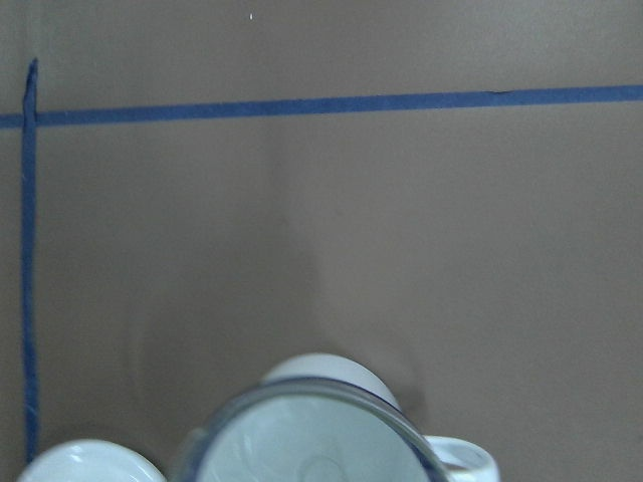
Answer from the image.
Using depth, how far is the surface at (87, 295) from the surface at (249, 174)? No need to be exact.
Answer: 0.13 m
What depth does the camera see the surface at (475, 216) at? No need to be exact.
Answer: 0.29 m
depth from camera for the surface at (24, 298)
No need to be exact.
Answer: 0.30 m
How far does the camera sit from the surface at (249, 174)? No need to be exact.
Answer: 0.30 m
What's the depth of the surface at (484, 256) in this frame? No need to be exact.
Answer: 0.29 m
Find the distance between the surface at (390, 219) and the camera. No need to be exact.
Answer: 0.29 m
